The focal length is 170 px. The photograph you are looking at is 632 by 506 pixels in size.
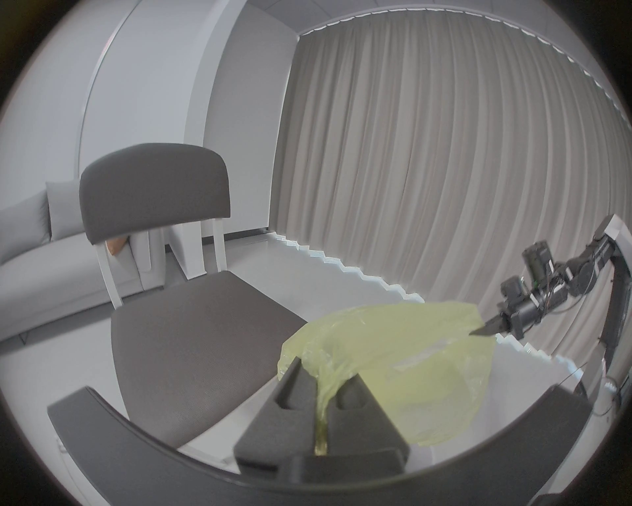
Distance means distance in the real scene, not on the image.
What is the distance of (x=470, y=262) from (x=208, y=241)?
95.91 inches

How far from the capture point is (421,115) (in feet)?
3.230

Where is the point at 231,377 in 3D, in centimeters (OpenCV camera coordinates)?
(-13.8, 19.8, 21.6)

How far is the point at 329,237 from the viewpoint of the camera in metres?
1.729

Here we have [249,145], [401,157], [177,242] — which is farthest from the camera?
[249,145]

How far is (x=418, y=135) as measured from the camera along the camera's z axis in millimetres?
1056

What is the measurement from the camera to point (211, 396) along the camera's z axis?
7.00 inches

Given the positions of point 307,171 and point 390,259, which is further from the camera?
point 307,171

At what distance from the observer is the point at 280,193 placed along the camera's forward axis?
6.656 ft

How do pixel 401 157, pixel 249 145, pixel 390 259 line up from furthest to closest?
pixel 249 145, pixel 390 259, pixel 401 157

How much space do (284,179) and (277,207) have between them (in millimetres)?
365

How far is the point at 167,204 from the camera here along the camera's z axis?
1.041 ft

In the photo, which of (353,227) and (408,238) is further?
(353,227)

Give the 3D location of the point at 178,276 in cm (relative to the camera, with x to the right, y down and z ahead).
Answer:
(-104.5, 17.4, 105.4)

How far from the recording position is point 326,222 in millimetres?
1767

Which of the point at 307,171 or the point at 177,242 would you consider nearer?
the point at 177,242

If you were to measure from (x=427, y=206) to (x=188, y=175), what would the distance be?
1.421m

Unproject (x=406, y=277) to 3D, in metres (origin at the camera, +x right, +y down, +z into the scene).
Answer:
(0.766, 0.208, 1.361)

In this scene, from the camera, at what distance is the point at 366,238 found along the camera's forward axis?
154.1 centimetres

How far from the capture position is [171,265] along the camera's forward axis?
45.50 inches

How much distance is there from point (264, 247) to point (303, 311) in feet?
3.542

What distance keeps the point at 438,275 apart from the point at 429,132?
43.80 inches

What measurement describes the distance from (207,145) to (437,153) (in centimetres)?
200.6
